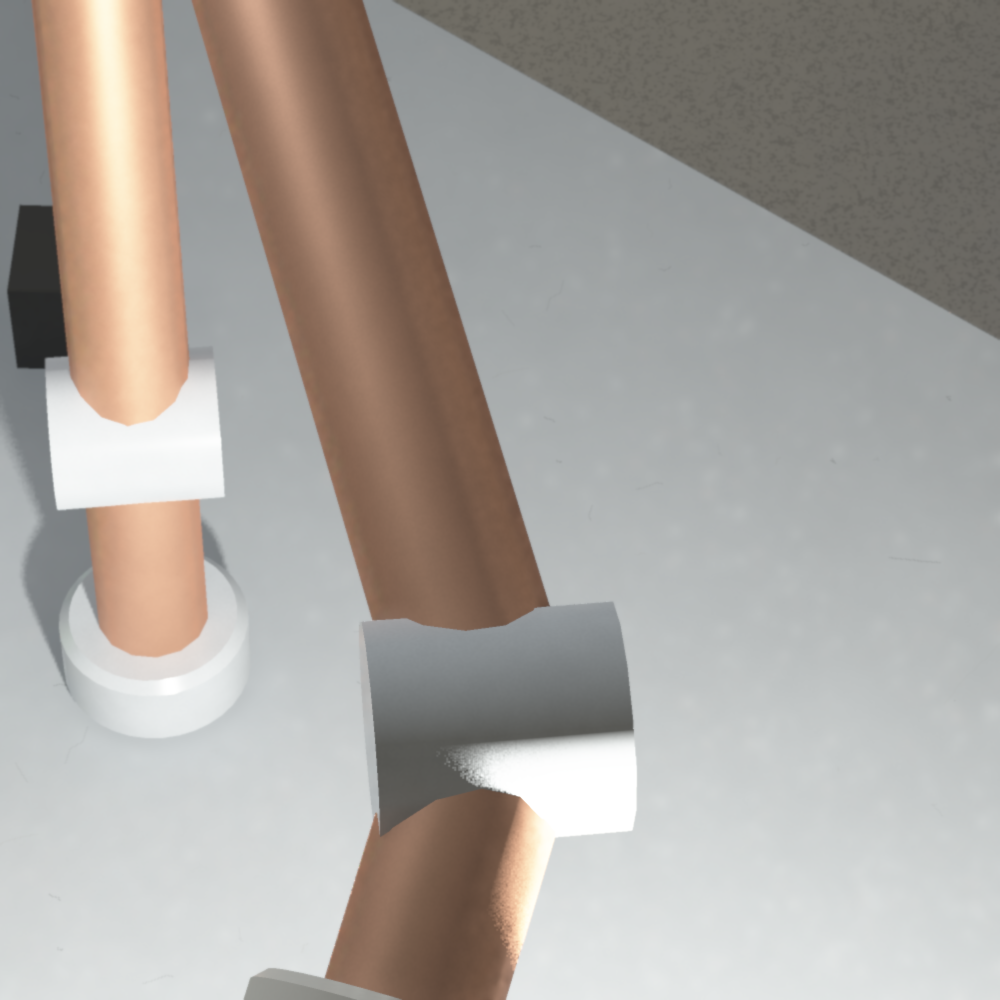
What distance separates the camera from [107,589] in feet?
4.432

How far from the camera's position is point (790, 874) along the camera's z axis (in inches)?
53.50

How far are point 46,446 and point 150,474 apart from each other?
0.211 m

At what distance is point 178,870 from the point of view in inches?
53.38

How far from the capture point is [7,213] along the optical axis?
5.143 feet

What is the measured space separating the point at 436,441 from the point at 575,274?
694 mm

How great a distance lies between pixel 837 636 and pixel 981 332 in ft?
0.575

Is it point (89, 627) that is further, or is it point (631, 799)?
point (89, 627)

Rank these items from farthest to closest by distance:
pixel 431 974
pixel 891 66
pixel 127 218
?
pixel 891 66 > pixel 127 218 > pixel 431 974

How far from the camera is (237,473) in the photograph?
1478mm

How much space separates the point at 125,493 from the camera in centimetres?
129.0

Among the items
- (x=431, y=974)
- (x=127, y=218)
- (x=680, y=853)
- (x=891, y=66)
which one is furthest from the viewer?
(x=891, y=66)

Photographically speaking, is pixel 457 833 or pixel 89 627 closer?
pixel 457 833

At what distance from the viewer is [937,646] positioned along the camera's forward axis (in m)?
1.427

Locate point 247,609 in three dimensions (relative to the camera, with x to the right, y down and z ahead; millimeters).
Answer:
(-96, 42, 1395)

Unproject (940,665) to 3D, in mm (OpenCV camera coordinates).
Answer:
(171, 64, 1421)

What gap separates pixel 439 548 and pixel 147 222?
402 millimetres

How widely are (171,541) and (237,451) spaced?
6.43 inches

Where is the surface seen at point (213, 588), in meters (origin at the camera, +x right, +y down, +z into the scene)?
(-0.109, 0.034, 1.396)

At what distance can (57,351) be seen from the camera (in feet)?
4.927

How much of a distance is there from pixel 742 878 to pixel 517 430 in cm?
23.3

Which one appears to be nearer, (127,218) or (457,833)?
(457,833)

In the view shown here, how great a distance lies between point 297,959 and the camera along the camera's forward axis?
1.332 meters
